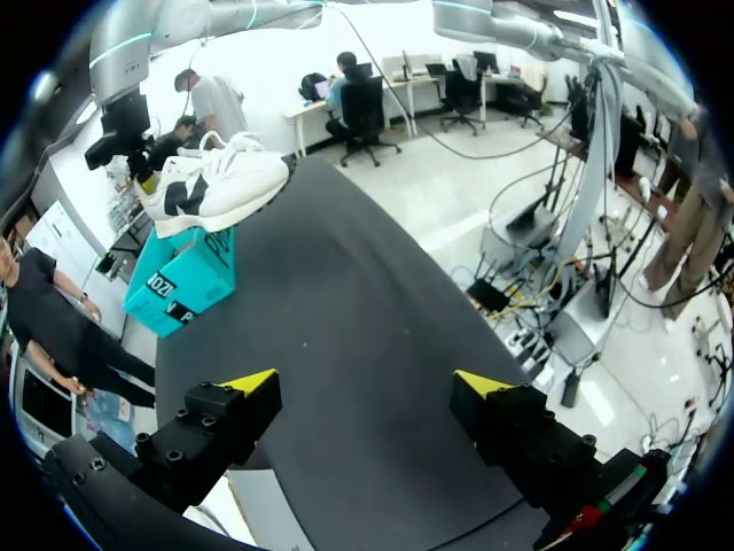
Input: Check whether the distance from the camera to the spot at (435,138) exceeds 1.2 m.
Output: yes
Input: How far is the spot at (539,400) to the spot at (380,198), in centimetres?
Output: 202.7 cm
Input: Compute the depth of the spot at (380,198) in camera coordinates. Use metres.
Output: 1.950 m
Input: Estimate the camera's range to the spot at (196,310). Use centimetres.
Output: 47.1 cm
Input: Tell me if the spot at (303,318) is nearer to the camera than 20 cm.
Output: no
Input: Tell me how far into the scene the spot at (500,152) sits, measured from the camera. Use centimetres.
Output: 215.1 cm
